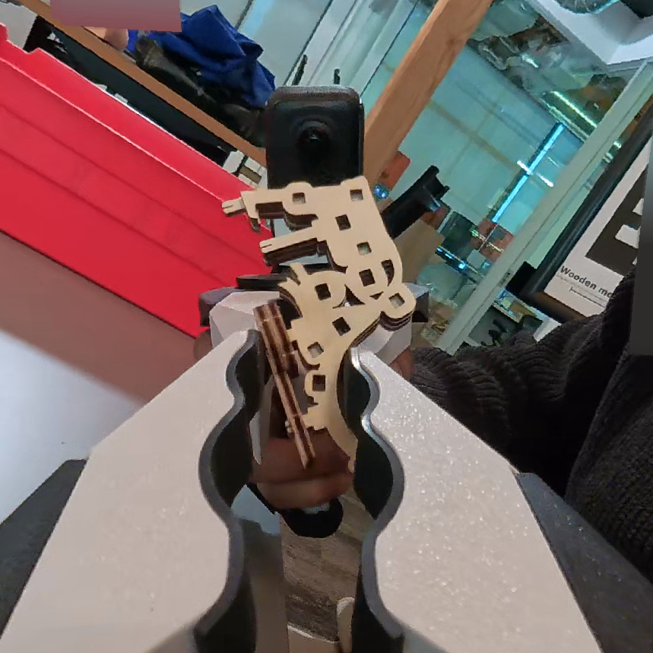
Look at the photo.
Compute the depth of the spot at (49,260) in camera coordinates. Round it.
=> 17 inches.
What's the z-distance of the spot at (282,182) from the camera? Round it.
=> 12 inches.
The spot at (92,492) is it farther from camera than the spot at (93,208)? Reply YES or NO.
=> NO.
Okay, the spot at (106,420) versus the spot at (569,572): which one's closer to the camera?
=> The spot at (569,572).
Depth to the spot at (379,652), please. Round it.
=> 3 inches.
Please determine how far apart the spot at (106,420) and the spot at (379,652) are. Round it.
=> 10 inches.
